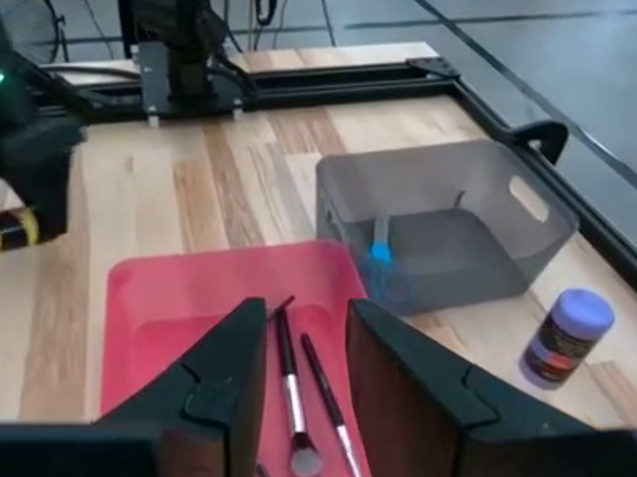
Query: Check the photo: how much farther is the surface at (x=536, y=139) than the surface at (x=513, y=223)? Use centimetres.
Result: Along the optical axis, the surface at (x=536, y=139) is offset behind the surface at (x=513, y=223) by 13.8 cm.
Query: distance from camera to the surface at (x=152, y=149)? Use centimetres.
Result: The surface at (x=152, y=149) appears at a camera distance of 60.7 cm.
Query: Estimate how far the surface at (x=152, y=149) lies from the surface at (x=513, y=223) in the physical scene. Use centimetres.
Result: Going straight from the surface at (x=513, y=223) to the surface at (x=152, y=149) covers 40.2 cm.
Query: Tell me: the surface at (x=623, y=37) or the surface at (x=181, y=79), which is nearer the camera?
Result: Checking the surface at (x=623, y=37) against the surface at (x=181, y=79), the one with less depth is the surface at (x=181, y=79).
Query: Work out which of the surface at (x=563, y=28) and the surface at (x=503, y=300) is closer to the camera.
Result: Depth-wise, of the surface at (x=563, y=28) and the surface at (x=503, y=300), the nearer is the surface at (x=503, y=300).
